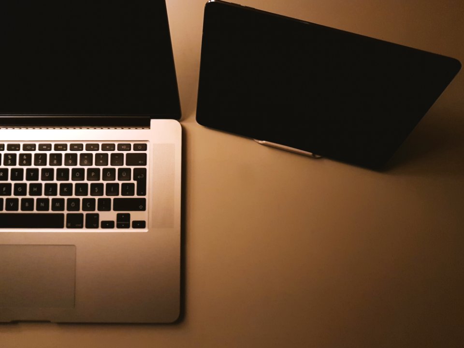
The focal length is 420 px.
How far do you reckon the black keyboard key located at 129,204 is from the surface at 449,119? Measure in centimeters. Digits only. 44.3
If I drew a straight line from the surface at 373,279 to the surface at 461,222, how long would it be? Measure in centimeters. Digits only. 14.0
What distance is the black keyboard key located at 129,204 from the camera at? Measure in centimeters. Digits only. 51.8
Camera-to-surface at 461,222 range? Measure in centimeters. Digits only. 53.9
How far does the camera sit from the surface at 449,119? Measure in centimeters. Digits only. 56.9
